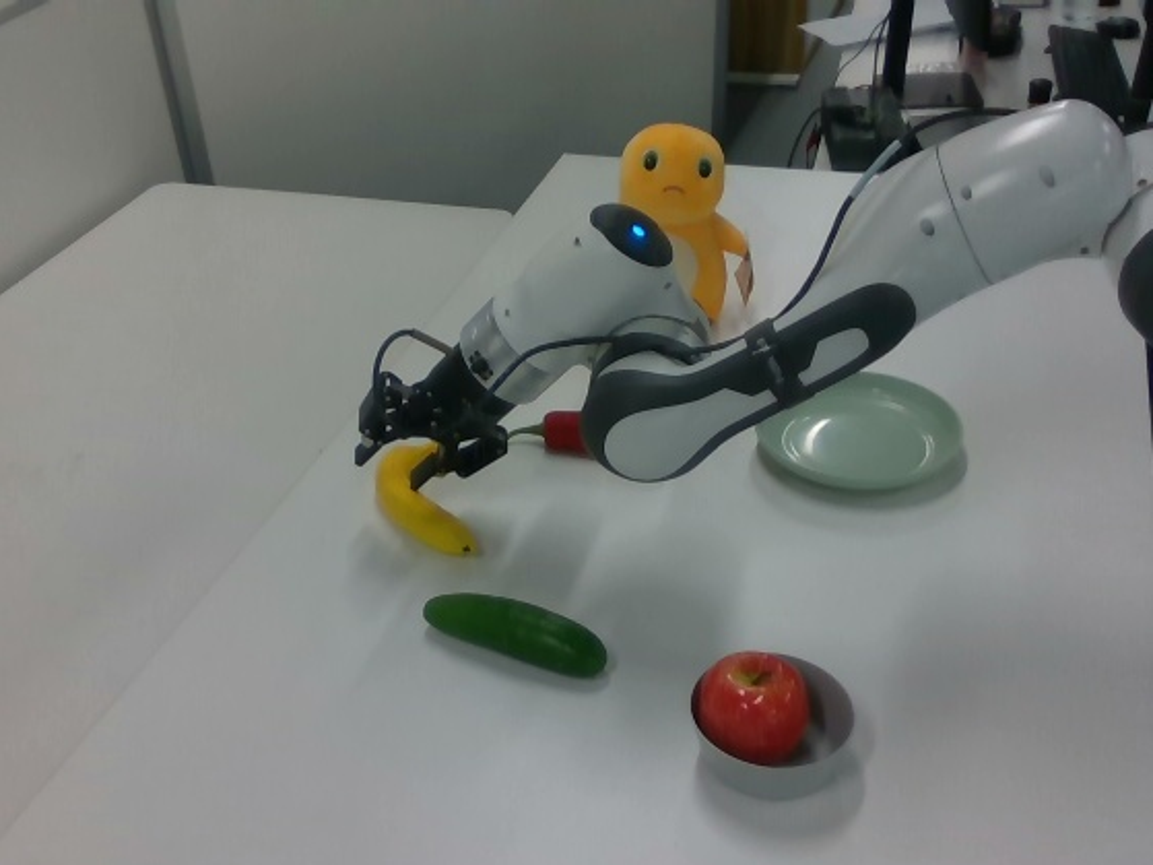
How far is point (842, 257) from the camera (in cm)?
89.6
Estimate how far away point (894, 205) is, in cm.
88.5
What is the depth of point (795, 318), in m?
0.899
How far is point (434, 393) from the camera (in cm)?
108.3
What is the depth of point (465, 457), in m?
1.182
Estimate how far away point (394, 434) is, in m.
1.127
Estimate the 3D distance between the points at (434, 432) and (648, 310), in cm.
24.0
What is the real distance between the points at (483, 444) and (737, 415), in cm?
29.0
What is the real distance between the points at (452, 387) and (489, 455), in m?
0.110
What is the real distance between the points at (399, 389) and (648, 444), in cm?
25.7
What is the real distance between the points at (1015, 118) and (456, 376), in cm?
46.5
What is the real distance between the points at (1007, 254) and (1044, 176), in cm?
5.7
